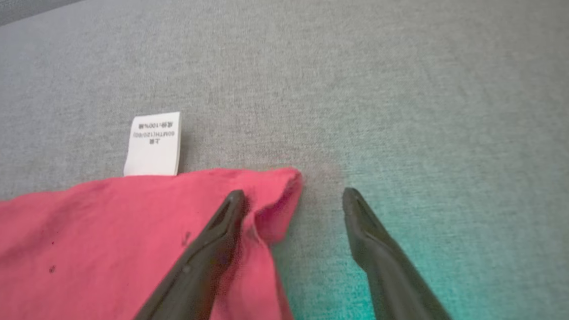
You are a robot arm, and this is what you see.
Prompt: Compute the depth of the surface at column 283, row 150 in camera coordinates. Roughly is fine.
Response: Maybe 12 cm.

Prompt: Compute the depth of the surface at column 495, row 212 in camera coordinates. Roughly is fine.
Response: Maybe 10 cm.

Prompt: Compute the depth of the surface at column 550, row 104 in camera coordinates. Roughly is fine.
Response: Maybe 12 cm.

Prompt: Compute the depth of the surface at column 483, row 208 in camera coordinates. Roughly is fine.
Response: Maybe 10 cm.

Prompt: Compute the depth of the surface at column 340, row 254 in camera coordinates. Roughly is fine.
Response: Maybe 10 cm.

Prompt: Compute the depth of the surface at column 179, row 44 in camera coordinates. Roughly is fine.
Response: Maybe 16 cm.

